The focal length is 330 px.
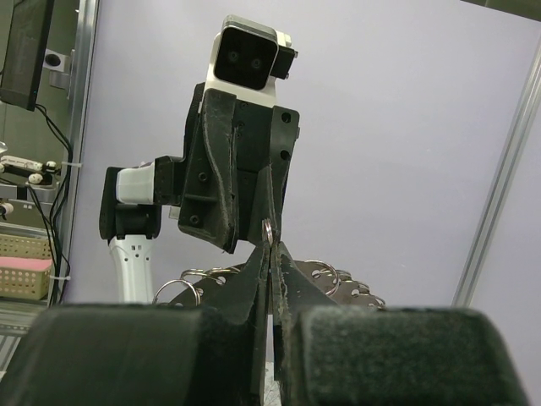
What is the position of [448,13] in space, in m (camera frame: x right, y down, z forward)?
(0.403, -0.444, 0.753)

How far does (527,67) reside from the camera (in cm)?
80.0

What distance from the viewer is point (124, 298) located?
51.0cm

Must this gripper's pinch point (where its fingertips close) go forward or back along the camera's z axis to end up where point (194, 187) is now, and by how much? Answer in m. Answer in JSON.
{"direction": "forward", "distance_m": 0.073}

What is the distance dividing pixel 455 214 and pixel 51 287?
0.992 meters

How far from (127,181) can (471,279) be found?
2.846 feet

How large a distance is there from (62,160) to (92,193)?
0.090 meters

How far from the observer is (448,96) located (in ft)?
2.594

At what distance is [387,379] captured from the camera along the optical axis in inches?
1.18

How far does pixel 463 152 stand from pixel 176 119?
0.700m

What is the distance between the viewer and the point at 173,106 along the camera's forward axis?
0.719 m

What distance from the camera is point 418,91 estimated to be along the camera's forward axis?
2.558 ft

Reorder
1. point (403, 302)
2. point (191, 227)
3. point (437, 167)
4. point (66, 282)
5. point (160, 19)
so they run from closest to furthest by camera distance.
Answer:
1. point (191, 227)
2. point (160, 19)
3. point (66, 282)
4. point (437, 167)
5. point (403, 302)

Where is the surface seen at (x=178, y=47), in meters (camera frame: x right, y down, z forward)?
(-0.201, -0.338, 0.697)

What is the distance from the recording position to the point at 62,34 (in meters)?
0.660

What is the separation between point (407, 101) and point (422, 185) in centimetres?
21.1

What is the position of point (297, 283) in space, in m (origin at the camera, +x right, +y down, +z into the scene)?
(0.007, 0.022, 0.095)

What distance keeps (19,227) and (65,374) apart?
1429 millimetres

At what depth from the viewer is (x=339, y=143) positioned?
0.781 meters

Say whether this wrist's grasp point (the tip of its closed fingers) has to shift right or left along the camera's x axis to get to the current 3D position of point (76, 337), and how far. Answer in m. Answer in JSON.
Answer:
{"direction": "left", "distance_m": 0.019}

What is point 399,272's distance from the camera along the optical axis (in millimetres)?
868

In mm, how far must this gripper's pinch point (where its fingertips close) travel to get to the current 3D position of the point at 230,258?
671

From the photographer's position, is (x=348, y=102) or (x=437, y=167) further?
(x=437, y=167)

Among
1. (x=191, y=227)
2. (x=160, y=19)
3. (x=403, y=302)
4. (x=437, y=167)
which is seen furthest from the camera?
(x=403, y=302)

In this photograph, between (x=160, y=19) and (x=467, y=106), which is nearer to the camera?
(x=160, y=19)

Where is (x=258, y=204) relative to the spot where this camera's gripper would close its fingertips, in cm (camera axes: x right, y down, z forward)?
(-0.9, -2.0, 6.8)
